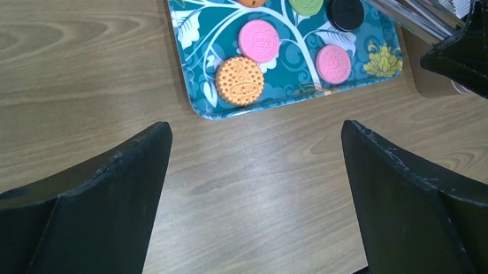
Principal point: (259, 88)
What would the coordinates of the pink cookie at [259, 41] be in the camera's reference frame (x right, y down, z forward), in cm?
(0.0, -4.8, 35.5)
